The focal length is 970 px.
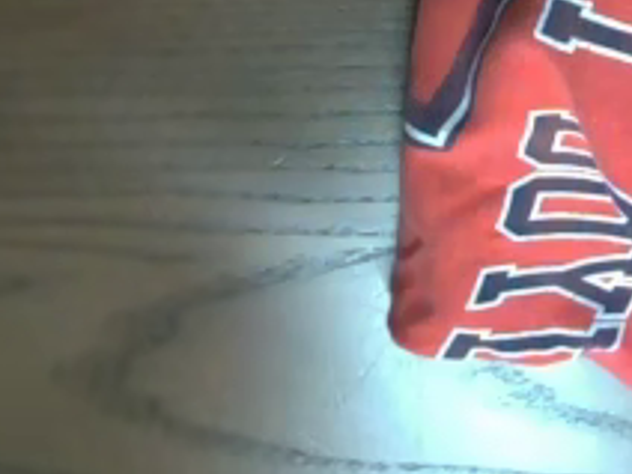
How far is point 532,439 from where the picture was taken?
294 mm

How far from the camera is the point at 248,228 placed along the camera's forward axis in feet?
0.90

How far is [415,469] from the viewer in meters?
0.30

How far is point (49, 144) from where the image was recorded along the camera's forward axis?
272 mm

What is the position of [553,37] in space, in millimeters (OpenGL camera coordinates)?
(51, 43, -201)

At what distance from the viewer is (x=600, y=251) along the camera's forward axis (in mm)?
224

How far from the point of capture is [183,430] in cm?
30.5

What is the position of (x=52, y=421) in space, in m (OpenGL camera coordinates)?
(-0.077, -0.054, -0.308)

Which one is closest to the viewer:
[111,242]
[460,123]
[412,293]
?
[460,123]

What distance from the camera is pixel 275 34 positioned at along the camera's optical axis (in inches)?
9.94

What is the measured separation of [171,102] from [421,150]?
7.1 cm

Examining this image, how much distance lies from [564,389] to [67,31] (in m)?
0.17

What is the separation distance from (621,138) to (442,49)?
0.05m

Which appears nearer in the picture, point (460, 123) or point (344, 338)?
point (460, 123)

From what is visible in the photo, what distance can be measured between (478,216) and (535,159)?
2.2 centimetres

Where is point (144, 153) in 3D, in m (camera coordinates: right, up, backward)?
(-0.046, 0.023, -0.270)

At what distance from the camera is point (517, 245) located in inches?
9.13

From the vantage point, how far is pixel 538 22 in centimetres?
20.2

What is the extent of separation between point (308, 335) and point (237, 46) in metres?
0.09

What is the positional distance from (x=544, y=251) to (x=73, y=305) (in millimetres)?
139

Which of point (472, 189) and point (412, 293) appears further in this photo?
point (412, 293)

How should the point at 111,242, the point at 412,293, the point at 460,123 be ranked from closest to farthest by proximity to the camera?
the point at 460,123 → the point at 412,293 → the point at 111,242

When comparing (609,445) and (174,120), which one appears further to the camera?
(609,445)
